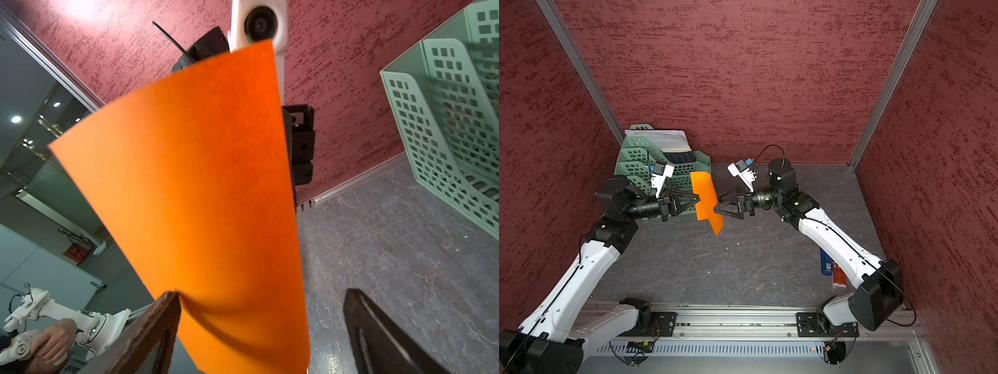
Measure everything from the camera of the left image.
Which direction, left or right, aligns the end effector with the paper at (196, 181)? Hmm, left.
